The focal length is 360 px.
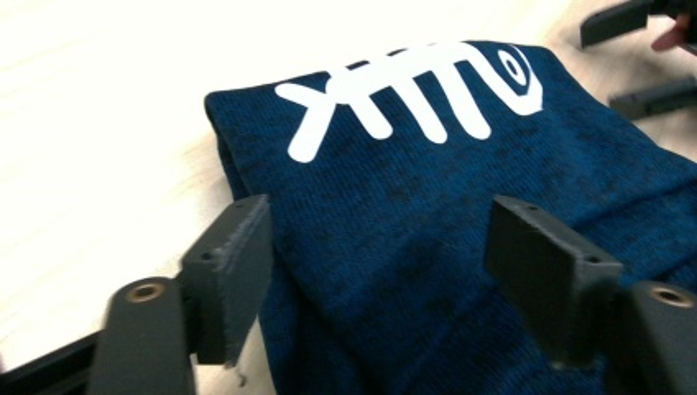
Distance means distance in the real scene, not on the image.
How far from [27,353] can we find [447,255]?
0.151 metres

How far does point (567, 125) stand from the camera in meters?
0.197

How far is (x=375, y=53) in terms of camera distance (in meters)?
0.223

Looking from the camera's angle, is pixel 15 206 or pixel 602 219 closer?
pixel 15 206

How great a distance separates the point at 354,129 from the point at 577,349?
0.389ft

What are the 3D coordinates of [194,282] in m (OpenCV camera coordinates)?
(-0.029, 0.016, 0.067)

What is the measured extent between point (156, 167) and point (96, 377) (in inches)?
5.11

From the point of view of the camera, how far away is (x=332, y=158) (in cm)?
15.2

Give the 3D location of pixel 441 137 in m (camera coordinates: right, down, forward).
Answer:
(0.044, -0.029, 0.170)

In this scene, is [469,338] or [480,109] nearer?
[469,338]

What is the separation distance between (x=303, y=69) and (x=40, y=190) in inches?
5.36

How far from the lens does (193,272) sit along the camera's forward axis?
0.067 meters

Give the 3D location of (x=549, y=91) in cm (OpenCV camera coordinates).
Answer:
(12.0, -6.4, 21.2)

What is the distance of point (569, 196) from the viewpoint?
0.170m

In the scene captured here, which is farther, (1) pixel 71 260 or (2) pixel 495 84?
(2) pixel 495 84

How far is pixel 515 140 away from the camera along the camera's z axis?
0.181 meters

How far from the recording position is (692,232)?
16.8 cm

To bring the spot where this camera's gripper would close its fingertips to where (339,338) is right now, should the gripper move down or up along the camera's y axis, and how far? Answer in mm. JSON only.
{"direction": "down", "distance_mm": 38}

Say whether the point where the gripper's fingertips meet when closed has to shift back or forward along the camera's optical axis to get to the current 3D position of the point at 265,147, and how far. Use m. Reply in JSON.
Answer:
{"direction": "forward", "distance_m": 0.034}

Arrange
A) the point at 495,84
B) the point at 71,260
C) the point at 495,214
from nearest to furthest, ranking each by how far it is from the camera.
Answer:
the point at 495,214 < the point at 71,260 < the point at 495,84

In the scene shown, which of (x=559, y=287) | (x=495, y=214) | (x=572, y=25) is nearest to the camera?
(x=559, y=287)

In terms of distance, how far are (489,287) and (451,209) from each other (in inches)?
1.54

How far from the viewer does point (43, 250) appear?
135mm

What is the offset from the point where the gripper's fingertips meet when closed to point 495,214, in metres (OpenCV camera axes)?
(0.030, -0.003, -0.016)

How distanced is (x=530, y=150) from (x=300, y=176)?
0.118m

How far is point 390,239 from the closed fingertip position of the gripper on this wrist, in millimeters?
24

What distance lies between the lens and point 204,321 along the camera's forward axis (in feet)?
0.225
